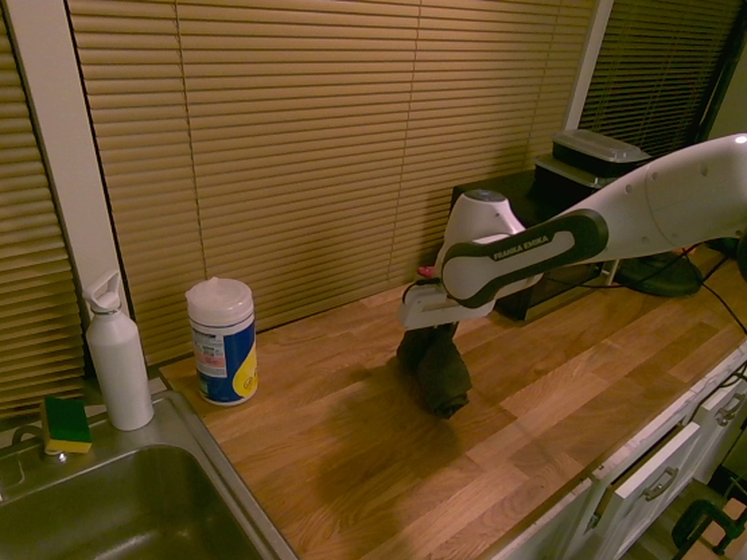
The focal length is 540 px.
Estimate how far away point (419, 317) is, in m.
0.935
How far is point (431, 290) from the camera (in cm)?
92.4
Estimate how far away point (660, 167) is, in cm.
60.5
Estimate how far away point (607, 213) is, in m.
0.631
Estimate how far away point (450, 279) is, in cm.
77.6
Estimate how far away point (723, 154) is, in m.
0.553
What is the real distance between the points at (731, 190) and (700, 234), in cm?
6.1
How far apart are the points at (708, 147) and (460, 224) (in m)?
0.351
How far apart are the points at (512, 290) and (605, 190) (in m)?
0.196
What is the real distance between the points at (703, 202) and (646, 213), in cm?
5.7
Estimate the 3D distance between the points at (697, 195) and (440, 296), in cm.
43.2
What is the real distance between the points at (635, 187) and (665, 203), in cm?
4.1
